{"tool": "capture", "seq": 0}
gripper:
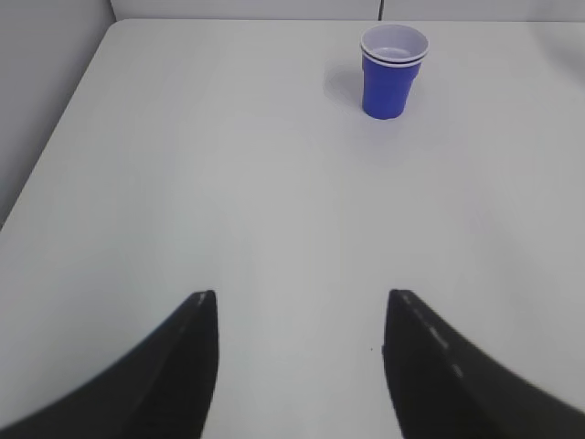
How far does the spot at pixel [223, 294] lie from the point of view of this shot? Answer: 39.1 cm
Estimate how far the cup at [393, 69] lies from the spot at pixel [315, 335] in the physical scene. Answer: 28.1 cm
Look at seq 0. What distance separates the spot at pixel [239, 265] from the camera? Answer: 40.9 cm
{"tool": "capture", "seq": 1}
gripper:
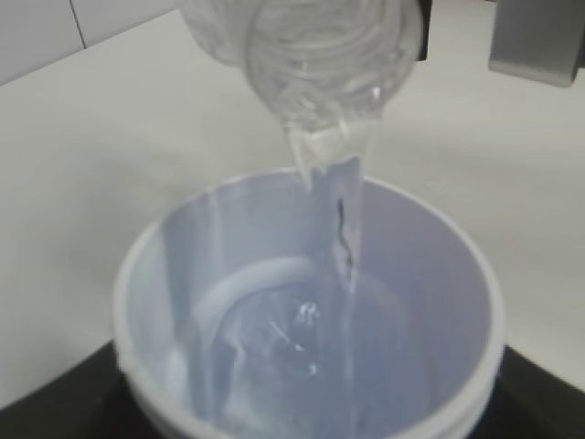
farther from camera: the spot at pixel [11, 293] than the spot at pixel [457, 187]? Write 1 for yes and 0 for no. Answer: 0
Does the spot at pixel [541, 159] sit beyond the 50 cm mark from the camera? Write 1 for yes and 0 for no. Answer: 0
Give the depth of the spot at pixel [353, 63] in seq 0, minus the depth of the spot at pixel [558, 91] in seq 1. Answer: 19.0 cm
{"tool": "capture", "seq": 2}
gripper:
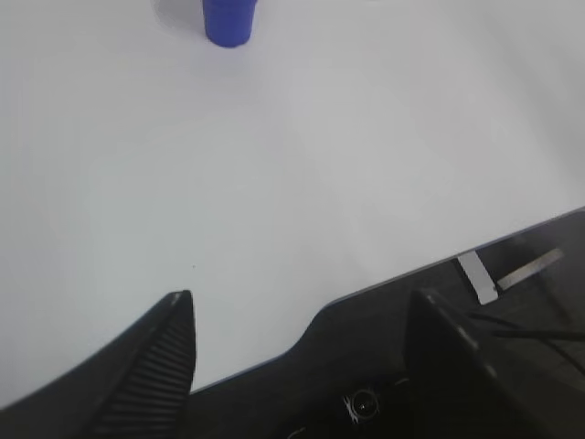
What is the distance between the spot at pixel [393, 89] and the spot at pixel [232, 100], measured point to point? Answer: 18.2 cm
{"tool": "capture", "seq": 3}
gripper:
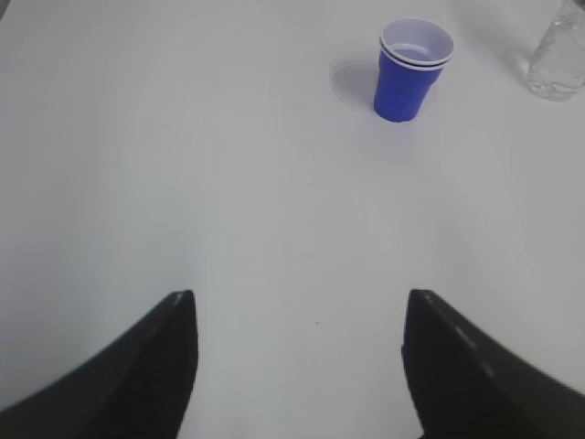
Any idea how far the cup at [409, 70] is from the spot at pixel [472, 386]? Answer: 40.1 cm
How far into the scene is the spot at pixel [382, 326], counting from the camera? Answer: 36.2 cm
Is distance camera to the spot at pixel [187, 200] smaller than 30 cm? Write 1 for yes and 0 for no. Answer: 0
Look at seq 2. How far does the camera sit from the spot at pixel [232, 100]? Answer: 46.6 cm
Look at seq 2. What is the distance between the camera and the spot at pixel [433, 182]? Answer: 45.7 cm
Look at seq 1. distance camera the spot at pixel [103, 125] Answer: 37.9 cm
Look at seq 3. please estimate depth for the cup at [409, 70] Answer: 44.3 cm
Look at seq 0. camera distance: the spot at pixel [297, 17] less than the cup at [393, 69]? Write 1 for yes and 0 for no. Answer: 0
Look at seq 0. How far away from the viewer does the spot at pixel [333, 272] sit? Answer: 40.4 cm
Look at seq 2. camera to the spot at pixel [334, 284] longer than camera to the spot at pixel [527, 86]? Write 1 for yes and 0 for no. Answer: 0
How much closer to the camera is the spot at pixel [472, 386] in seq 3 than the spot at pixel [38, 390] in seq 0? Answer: 25.2 cm
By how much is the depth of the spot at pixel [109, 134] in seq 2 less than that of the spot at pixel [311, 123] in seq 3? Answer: 6.6 cm
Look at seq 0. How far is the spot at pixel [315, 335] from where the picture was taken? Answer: 36.6 cm
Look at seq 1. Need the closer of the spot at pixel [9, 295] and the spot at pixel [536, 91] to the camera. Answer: the spot at pixel [9, 295]
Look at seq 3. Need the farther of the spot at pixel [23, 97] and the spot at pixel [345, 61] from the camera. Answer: the spot at pixel [345, 61]
